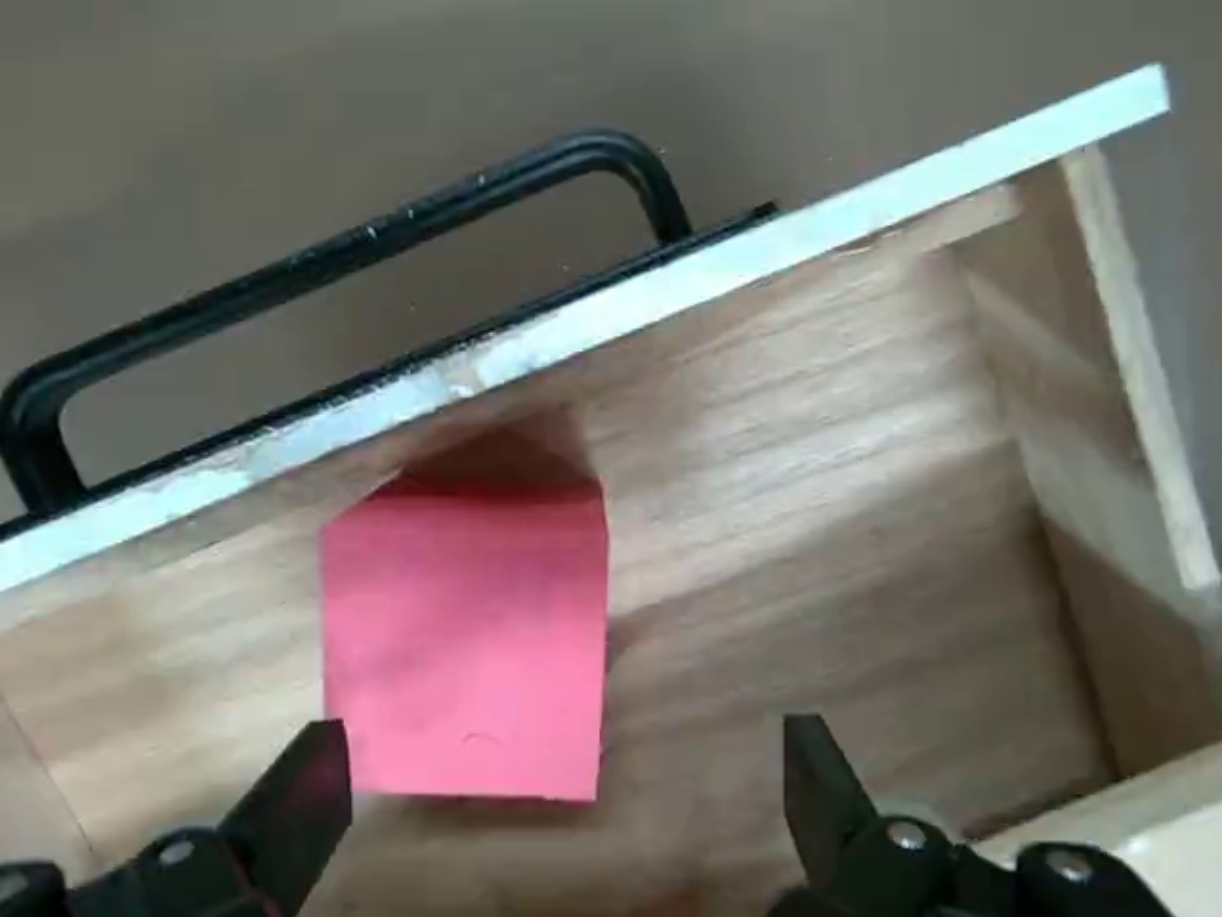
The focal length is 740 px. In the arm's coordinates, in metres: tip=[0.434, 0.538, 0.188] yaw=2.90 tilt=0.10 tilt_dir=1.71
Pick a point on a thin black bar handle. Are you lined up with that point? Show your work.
Thin black bar handle: at (365, 251)
Where the gripper would land: (573, 705)
Gap right in the image ≈ -0.044 m
Gap up in the image ≈ 0.097 m
Image right, in the arm's axes = (cos(yaw), sin(yaw)) = (cos(2.90), sin(2.90)) = (-0.971, 0.239)
Image up, in the arm's axes = (-sin(yaw), cos(yaw)) = (-0.239, -0.971)
Move = gap right × image right + gap up × image up = -0.044 × (-0.971, 0.239) + 0.097 × (-0.239, -0.971) = (0.020, -0.105) m
Goal = tip + move = (0.434, 0.538) + (0.020, -0.105) = (0.454, 0.433) m
Length of the move = √(0.020² + (-0.105)²) = 0.107 m
Lined up (within 0.02 m)? 0.107 ≥ 0.02, so no
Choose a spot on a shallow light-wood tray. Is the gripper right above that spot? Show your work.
Shallow light-wood tray: at (821, 480)
Where the gripper would land: (573, 705)
Gap right in the image ≈ 0.070 m
Gap up in the image ≈ 0.037 m
Image right, in the arm's axes = (cos(yaw), sin(yaw)) = (cos(2.90), sin(2.90)) = (-0.971, 0.239)
Image up, in the arm's axes = (-sin(yaw), cos(yaw)) = (-0.239, -0.971)
Move = gap right × image right + gap up × image up = 0.070 × (-0.971, 0.239) + 0.037 × (-0.239, -0.971) = (-0.077, -0.019) m
Goal = tip + move = (0.434, 0.538) + (-0.077, -0.019) = (0.357, 0.519) m
Length of the move = √((-0.077)² + (-0.019)²) = 0.079 m
Lined up (within 0.02 m)? 0.079 ≥ 0.02, so no
